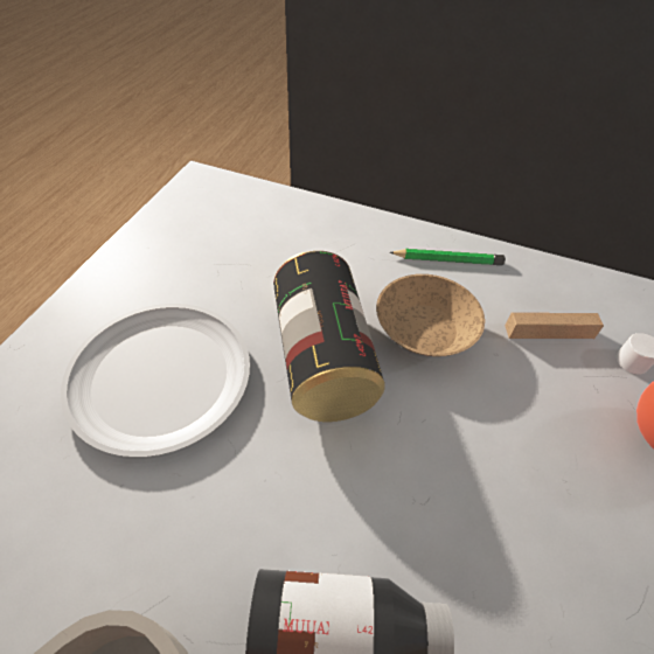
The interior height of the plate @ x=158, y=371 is 0.8 cm.
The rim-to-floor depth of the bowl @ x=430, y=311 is 2.1 cm.
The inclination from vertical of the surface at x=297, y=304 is 53°.
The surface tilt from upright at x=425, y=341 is 90°.
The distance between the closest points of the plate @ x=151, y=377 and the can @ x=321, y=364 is 3.0 cm.
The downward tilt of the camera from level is 51°.
